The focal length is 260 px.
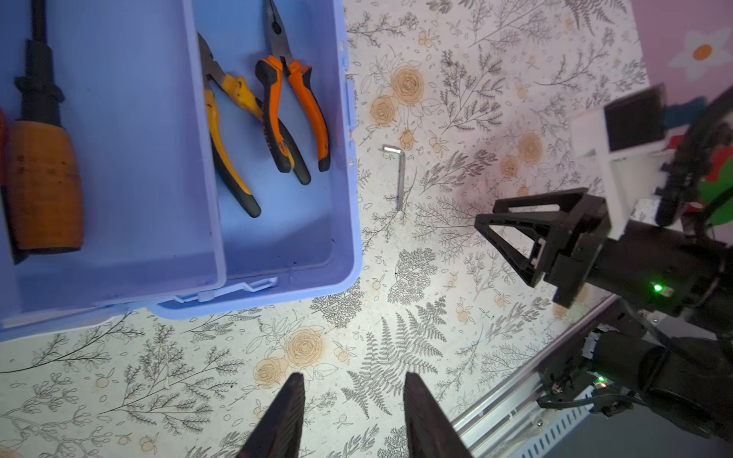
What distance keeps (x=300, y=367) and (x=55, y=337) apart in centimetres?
20.9

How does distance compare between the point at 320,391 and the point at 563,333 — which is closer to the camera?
the point at 320,391

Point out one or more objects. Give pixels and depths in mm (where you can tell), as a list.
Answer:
- silver hex key [400, 178]: 287 mm
- screwdriver [42, 189]

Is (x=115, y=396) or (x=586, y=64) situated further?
(x=586, y=64)

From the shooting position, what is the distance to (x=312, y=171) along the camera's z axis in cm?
26.0

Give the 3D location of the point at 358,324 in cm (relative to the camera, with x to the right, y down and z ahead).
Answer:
(0.3, 8.8, 28.5)

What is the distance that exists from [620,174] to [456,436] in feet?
0.718

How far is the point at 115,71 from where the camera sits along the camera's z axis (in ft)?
0.507

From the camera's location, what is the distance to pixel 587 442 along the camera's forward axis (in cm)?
38.1

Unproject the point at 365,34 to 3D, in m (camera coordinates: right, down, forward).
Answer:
(0.011, -0.202, 0.269)

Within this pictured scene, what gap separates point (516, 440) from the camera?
348 millimetres

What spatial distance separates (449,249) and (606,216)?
139mm

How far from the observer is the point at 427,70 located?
0.289 m

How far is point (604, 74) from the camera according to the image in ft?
1.174

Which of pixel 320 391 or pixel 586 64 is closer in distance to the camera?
pixel 320 391

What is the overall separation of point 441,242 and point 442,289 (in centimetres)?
5.3

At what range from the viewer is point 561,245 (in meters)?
0.203

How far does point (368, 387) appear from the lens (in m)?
0.293
